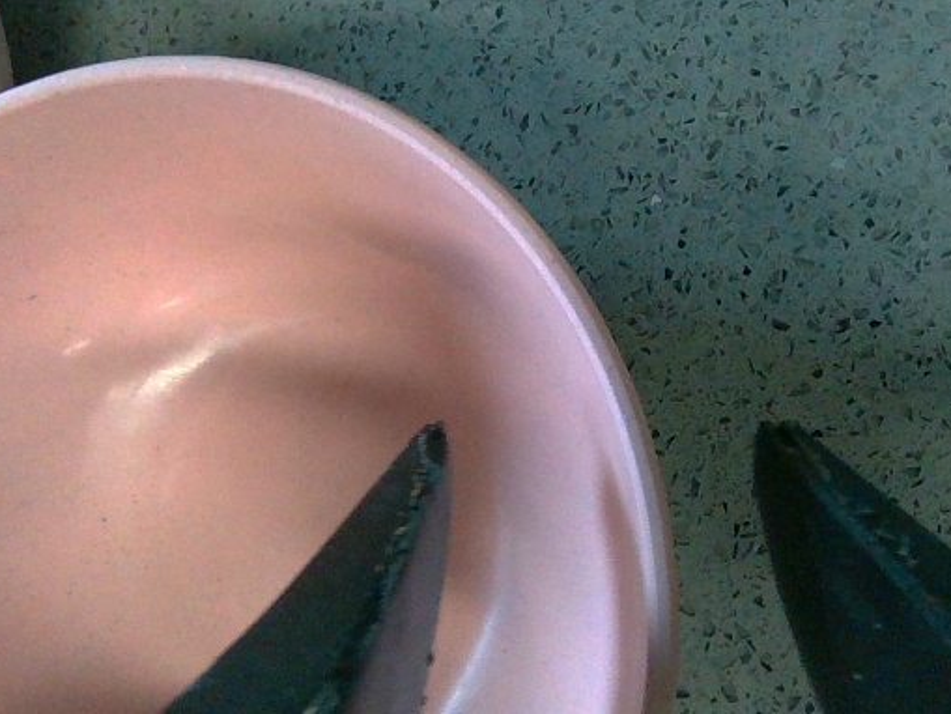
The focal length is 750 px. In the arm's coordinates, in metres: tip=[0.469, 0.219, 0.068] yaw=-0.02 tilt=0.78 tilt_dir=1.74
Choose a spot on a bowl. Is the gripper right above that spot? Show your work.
Bowl: at (210, 279)
Spot straight below the gripper: (574, 441)
Gap right in the picture ≈ -0.070 m
Gap up in the picture ≈ 0.029 m
Picture right, in the arm's axes = (cos(yaw), sin(yaw)) = (cos(-0.02), sin(-0.02)) = (1.000, -0.020)
Picture up, in the arm's axes = (-sin(yaw), cos(yaw)) = (0.020, 1.000)
Move = gap right × picture right + gap up × picture up = -0.070 × (1.000, -0.020) + 0.029 × (0.020, 1.000) = (-0.069, 0.030) m
Goal = tip + move = (0.469, 0.219) + (-0.069, 0.030) = (0.400, 0.249) m
Length of the move = √((-0.069)² + 0.030²) = 0.075 m
Lined up (within 0.02 m)? 0.075 ≥ 0.02, so no
